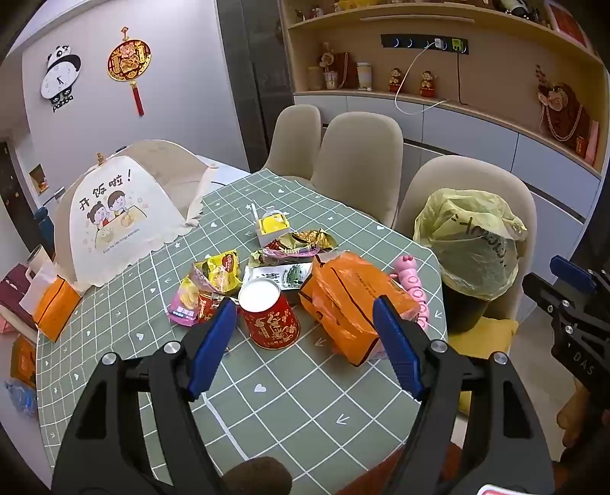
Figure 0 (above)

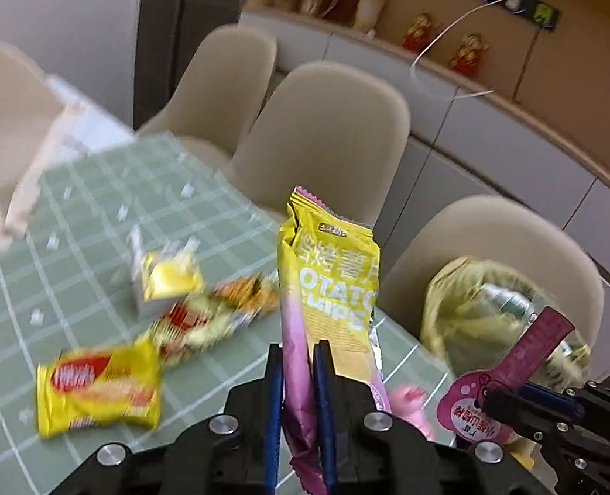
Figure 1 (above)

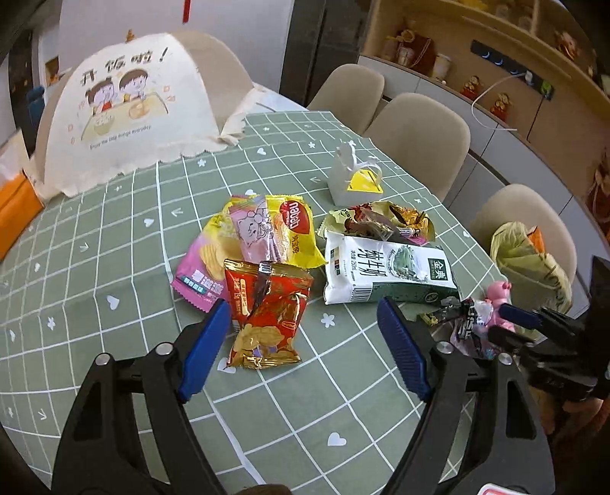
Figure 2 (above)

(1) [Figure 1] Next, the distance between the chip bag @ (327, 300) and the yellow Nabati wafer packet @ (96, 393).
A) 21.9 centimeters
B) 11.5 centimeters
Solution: A
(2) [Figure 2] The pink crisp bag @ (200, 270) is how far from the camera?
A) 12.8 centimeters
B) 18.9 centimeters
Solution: B
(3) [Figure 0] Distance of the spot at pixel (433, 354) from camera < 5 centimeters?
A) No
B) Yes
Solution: A
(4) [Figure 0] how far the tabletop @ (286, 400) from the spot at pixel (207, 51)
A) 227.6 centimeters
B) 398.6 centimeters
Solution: A
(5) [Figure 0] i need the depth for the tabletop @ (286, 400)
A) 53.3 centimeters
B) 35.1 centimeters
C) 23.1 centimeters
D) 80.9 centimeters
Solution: C
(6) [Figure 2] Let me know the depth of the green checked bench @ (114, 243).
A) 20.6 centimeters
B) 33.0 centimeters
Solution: A
